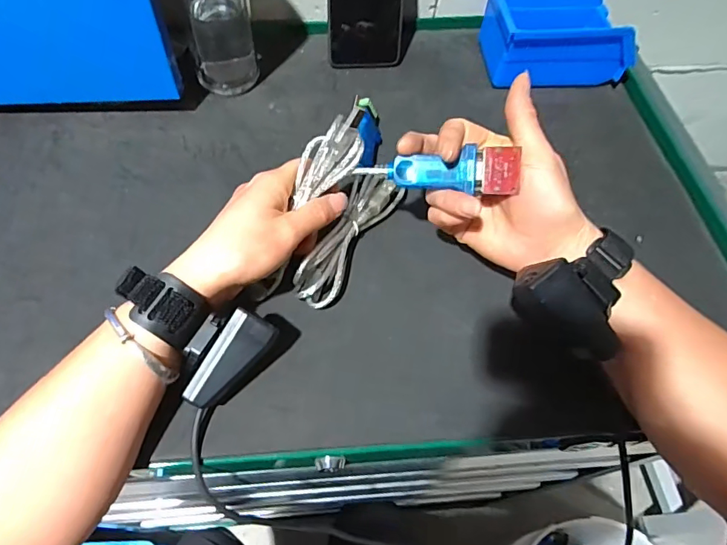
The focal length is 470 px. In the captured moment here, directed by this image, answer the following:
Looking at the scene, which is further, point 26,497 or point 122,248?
point 122,248

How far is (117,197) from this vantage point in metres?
0.412

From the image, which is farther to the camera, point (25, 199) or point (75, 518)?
point (25, 199)

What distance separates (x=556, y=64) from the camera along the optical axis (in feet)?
1.673

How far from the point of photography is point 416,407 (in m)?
0.339

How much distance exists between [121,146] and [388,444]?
14.51 inches

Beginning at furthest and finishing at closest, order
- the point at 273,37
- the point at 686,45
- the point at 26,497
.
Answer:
the point at 686,45, the point at 273,37, the point at 26,497

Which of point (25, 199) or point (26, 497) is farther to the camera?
point (25, 199)

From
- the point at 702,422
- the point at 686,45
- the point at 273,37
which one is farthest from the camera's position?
the point at 686,45

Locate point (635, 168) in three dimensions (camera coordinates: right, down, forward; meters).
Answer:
(0.250, -0.097, 0.462)

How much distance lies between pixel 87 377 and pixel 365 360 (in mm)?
185

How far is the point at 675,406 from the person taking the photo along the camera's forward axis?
30.3cm

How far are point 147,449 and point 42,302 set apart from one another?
0.158 m

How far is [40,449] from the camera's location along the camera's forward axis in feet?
0.815

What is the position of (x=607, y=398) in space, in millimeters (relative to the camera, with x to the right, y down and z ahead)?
(164, 86, 334)

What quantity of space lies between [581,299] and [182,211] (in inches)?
12.74

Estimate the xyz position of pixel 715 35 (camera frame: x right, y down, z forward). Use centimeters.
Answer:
(64.7, -43.8, 93.9)

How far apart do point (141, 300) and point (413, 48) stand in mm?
434

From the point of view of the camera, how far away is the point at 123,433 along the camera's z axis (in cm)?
27.0

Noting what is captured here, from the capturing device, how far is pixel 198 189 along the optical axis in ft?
1.404

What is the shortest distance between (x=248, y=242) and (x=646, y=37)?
3.547ft

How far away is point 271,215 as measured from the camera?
31.2 centimetres

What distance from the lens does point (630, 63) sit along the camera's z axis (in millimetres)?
503
